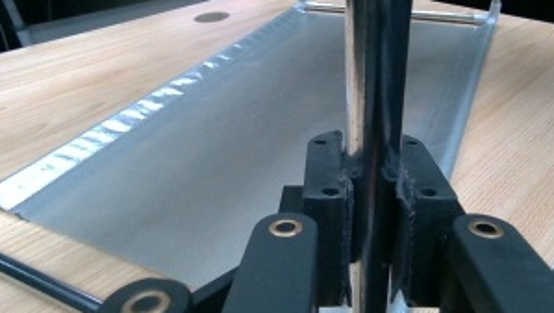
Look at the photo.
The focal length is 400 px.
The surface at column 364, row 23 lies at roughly 2.8 inches from the camera.
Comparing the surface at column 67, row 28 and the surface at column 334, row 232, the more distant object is the surface at column 67, row 28.
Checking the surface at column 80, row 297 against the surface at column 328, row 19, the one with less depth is the surface at column 80, row 297.
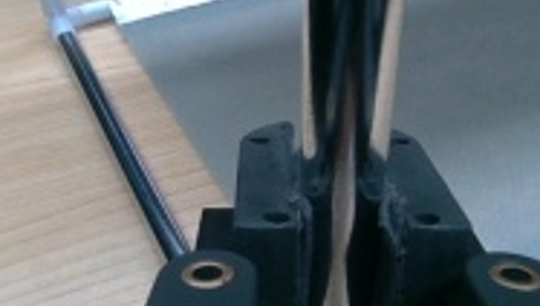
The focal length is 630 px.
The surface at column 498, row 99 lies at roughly 10.2 inches from the camera.
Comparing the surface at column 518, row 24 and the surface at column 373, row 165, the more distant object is the surface at column 518, row 24.
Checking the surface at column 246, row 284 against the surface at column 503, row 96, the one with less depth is the surface at column 246, row 284.
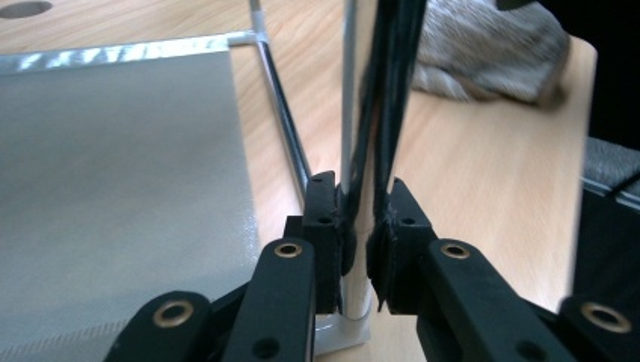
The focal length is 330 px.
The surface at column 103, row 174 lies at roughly 7.3 inches from the camera.
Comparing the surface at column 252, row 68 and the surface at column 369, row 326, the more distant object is the surface at column 252, row 68.
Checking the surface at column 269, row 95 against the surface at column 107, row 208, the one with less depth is the surface at column 107, row 208.
